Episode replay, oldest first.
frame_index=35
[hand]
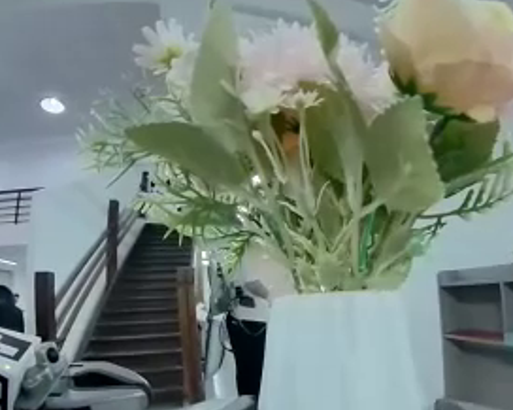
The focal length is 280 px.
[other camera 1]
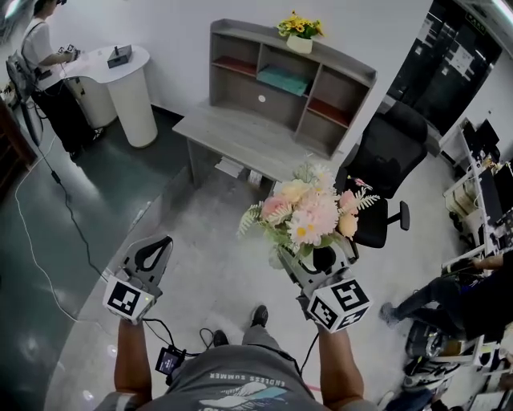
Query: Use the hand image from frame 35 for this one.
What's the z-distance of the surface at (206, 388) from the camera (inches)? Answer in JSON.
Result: {"estimate_in": 93.0}
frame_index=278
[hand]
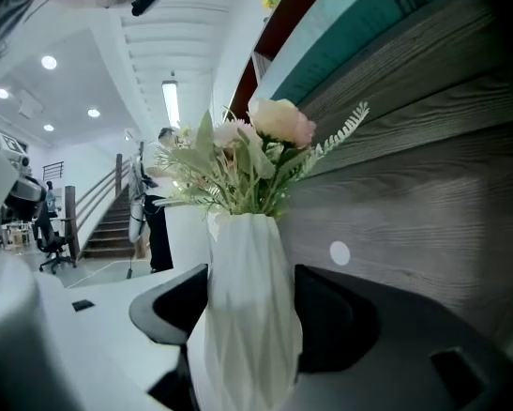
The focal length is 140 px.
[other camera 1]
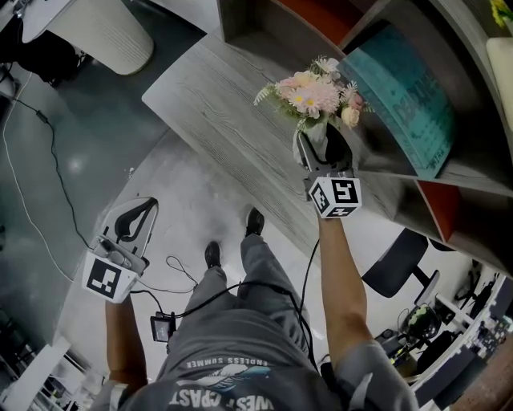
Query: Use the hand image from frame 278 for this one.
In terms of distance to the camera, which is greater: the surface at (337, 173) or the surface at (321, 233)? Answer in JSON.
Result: {"estimate": "surface at (321, 233)"}
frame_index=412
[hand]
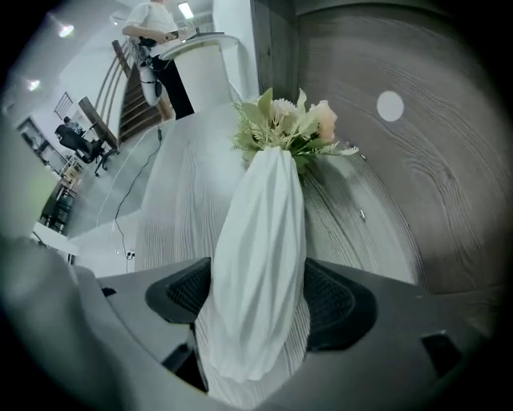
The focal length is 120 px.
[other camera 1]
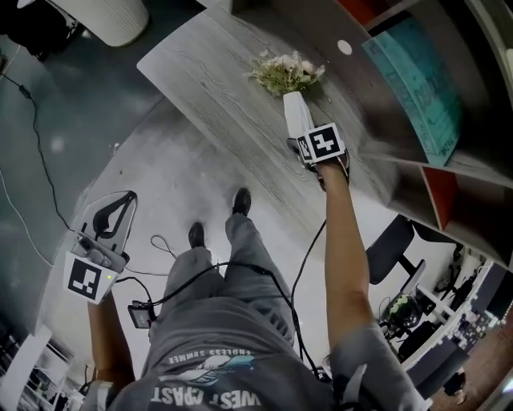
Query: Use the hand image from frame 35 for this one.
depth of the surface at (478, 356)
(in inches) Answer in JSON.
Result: {"estimate_in": 29.9}
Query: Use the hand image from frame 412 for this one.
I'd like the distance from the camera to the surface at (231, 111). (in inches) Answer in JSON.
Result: {"estimate_in": 13.1}
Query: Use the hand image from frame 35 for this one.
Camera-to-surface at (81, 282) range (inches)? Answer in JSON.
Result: {"estimate_in": 137.2}
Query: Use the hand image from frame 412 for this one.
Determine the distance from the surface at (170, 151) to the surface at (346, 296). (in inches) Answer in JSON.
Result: {"estimate_in": 15.7}
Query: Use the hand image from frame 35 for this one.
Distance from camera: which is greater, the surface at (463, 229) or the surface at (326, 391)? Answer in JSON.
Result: {"estimate": "surface at (463, 229)"}
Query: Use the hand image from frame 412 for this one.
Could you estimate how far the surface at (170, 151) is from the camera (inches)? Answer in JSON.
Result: {"estimate_in": 10.4}
